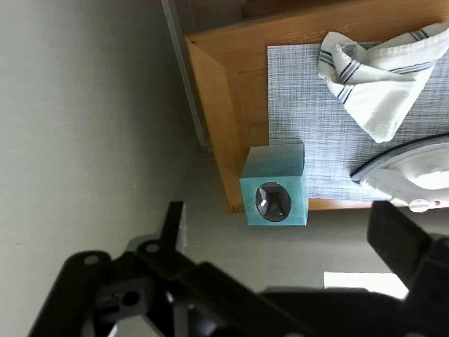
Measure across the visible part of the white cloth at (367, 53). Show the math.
Actual span ≈ 17.3 cm
Edge pixels: (331, 31), (423, 88)
Span in pixels = √((423 - 331)² + (88 - 31)²) = 108 px
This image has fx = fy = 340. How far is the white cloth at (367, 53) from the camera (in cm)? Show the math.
Depth = focal length · actual span / span in pixels = 340 · 17.3 / 108 = 54.5 cm
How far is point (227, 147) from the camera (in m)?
0.756
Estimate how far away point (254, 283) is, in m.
0.786
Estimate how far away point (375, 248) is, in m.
0.154
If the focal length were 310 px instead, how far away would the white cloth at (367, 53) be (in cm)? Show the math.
Depth = focal length · actual span / span in pixels = 310 · 17.3 / 108 = 49.7 cm
